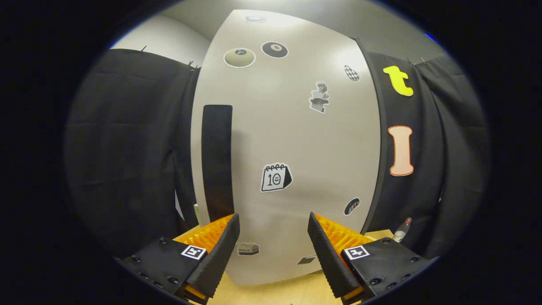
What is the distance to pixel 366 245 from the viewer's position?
60mm

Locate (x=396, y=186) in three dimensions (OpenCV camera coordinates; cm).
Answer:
(66.8, 19.7, 54.8)

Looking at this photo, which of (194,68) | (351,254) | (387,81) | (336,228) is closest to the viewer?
(351,254)

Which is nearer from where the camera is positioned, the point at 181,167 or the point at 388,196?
the point at 388,196

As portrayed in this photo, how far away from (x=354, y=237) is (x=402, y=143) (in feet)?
2.600

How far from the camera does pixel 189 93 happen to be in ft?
2.930

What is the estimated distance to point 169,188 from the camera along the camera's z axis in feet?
2.533

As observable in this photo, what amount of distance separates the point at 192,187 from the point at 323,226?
95.8cm

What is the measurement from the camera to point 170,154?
814 mm

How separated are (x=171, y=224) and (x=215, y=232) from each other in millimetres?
1025

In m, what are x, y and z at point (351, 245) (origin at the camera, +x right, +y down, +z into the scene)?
(0.056, 0.075, 0.071)

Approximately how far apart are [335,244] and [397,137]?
798 mm

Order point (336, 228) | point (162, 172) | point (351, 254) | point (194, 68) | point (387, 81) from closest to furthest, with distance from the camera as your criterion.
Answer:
point (351, 254) → point (336, 228) → point (387, 81) → point (162, 172) → point (194, 68)

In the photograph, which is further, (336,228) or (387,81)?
(387,81)

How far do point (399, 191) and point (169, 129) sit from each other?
4.872 ft

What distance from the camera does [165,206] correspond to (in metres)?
0.720

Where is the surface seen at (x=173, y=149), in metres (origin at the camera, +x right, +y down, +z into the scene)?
(-0.662, -0.031, 0.834)

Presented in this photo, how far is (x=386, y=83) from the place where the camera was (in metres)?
0.553

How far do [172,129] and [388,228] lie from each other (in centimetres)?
157.5

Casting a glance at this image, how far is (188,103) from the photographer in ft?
2.863

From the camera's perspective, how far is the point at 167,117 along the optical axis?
80.7cm

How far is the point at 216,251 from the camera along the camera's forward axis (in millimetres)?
70

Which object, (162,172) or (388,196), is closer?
(388,196)
